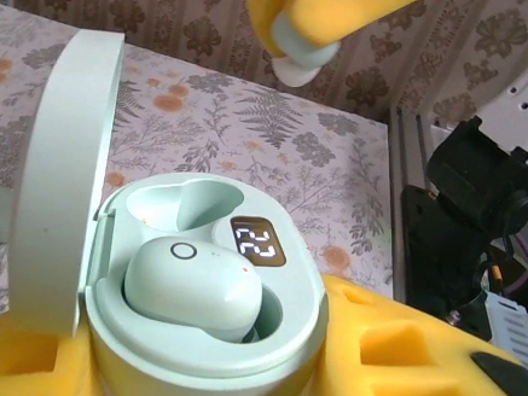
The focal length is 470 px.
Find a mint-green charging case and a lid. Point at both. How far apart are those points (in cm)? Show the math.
Mint-green charging case: pixel (73, 245), depth ≈ 5.9 cm
Lid: pixel (59, 186), depth ≈ 5.7 cm
Gap across the image ≈ 0.8 cm
Depth gap = 5.9 - 5.7 = 0.2 cm
Total distance = sqrt(gap across the image^2 + depth gap^2) = sqrt(0.8^2 + 0.2^2) = 0.8 cm
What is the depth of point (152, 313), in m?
0.067
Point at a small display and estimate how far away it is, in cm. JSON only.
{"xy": [257, 243], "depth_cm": 8.6}
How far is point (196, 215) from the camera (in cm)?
10.7
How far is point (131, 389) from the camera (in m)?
0.064
